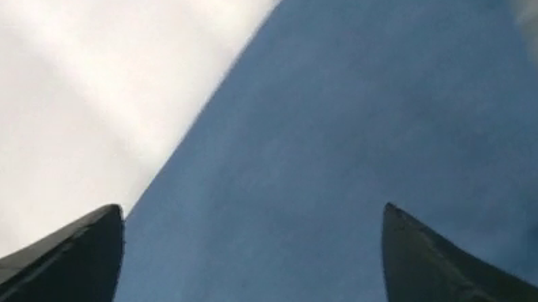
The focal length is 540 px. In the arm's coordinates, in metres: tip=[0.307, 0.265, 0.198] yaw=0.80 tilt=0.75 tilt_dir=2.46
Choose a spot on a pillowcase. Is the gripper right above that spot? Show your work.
Pillowcase: at (367, 170)
Spot straight below the gripper: (279, 163)
Gap right in the picture ≈ 0.042 m
Gap up in the picture ≈ -0.005 m
Picture right, in the arm's axes = (cos(yaw), sin(yaw)) = (cos(0.80), sin(0.80)) = (0.697, 0.717)
Picture up, in the arm's axes = (-sin(yaw), cos(yaw)) = (-0.717, 0.697)
Move = gap right × picture right + gap up × picture up = 0.042 × (0.697, 0.717) + (-0.005) × (-0.717, 0.697) = (0.033, 0.027) m
New position = tip + move = (0.307, 0.265) + (0.033, 0.027) = (0.340, 0.292) m
Distance to move = √(0.033² + 0.027²) = 0.043 m
Lined up (within 0.02 m)? 0.043 ≥ 0.02, so no
